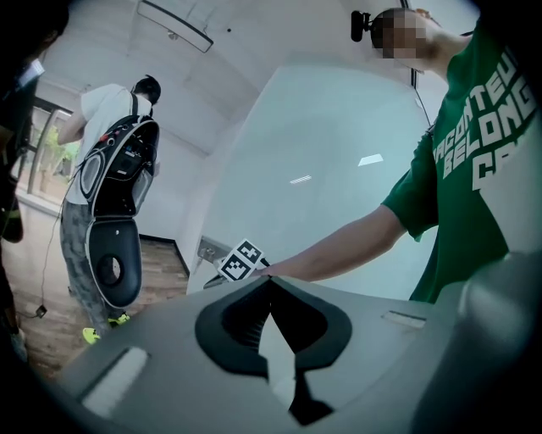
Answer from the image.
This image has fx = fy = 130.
Depth-wise, pixel [177, 269] or pixel [189, 200]: which comes first?
Pixel [177, 269].
Let me know the depth of pixel [189, 182].
234 centimeters.
What's nearer the camera in this picture, pixel [194, 166] or pixel [191, 238]?
Pixel [191, 238].
From where this photo was taken, how far away is pixel [175, 275]?
151 centimeters.
what is distance of pixel [171, 217] to the camera
224 centimeters.
Can you measure pixel [175, 275] to pixel [189, 182]?
178 centimeters.
